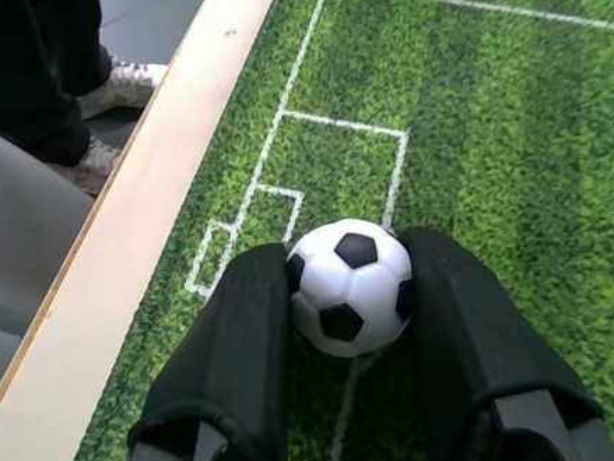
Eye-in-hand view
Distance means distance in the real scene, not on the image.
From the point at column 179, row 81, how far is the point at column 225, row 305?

8.3 cm

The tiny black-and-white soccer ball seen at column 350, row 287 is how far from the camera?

8.2 cm

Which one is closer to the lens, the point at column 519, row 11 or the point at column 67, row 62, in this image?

The point at column 519, row 11

